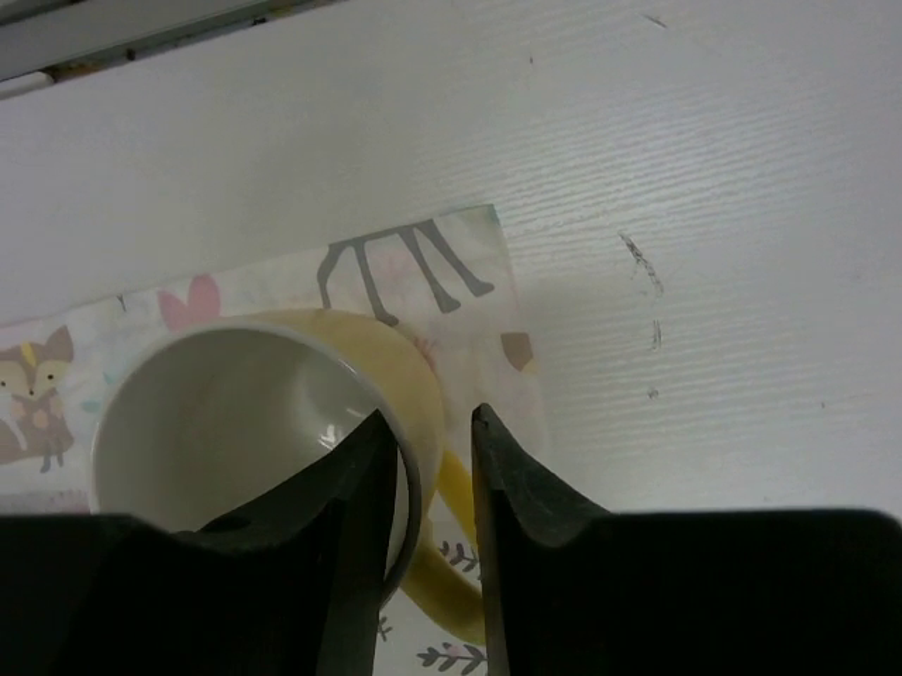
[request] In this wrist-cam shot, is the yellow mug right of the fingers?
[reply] Nope.
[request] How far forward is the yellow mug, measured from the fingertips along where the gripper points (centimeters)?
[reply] 1.6 centimeters from the fingertips.
